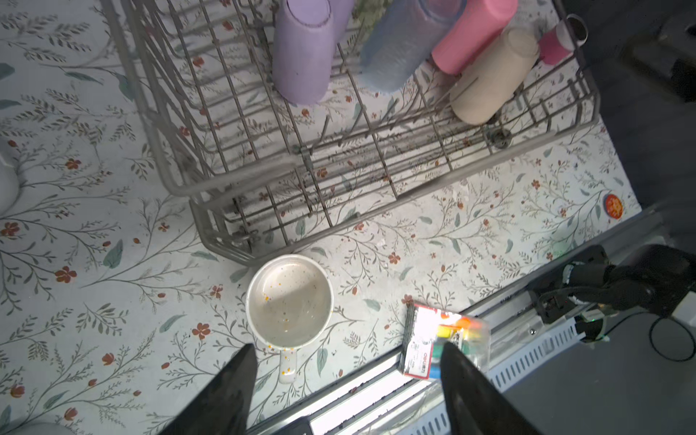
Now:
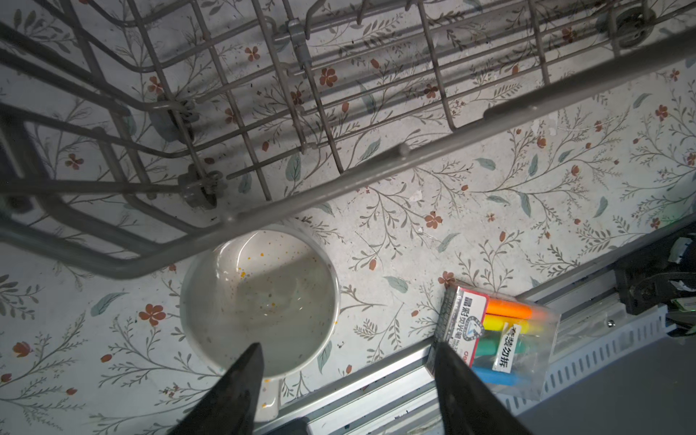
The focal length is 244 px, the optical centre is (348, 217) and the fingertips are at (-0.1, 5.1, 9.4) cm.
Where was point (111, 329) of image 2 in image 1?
[171, 342]
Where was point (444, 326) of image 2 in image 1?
[408, 335]
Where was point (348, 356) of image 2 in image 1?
[340, 362]
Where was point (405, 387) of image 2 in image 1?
[384, 389]
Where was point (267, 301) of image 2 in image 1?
[282, 317]
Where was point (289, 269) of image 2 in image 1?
[297, 294]
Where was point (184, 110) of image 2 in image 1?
[243, 195]
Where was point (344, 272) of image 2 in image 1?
[335, 296]
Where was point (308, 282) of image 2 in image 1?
[310, 303]
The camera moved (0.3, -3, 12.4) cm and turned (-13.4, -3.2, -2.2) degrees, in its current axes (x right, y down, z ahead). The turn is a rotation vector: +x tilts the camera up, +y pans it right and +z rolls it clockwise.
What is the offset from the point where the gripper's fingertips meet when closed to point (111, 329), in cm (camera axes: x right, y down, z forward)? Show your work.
Match in image 1: (171, 342)
Lens distortion: small
Corrected for the turn = (171, 342) rotated by (13.4, 3.2, 2.2) degrees = (201, 268)
Parallax in x = 201 − 111 = 90 px
Pixels from centre = 201 − 348 = -147 px
Depth = (focal length × move right − pixels from centre × move ahead) / parallax = (244 × 0.3 − (-147) × 12.4) / 90 = (73.2 − (-1822.8)) / 90 = 1896 / 90 = 21.1 cm
Right of the camera ≈ -20.6 cm
Down from the camera ≈ 9.0 cm
Offset = (right, down, depth) − fingertips = (-20.6, 9.0, 21.1) − (-0.1, 5.1, 9.4) = (-20.5, 3.9, 11.7) cm
Between the fingers? no
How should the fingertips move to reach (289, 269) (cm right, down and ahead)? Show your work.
Match in image 1: (297, 294)
Lens distortion: small, but non-square pixels can throw off triangulation
Estimated depth ≈ 22.6 cm
Right of the camera ≈ -5.4 cm
Down from the camera ≈ 4.5 cm
Offset = (right, down, depth) − fingertips = (-5.4, 4.5, 22.6) − (-0.1, 5.1, 9.4) = (-5.3, -0.6, 13.2) cm
Between the fingers? no
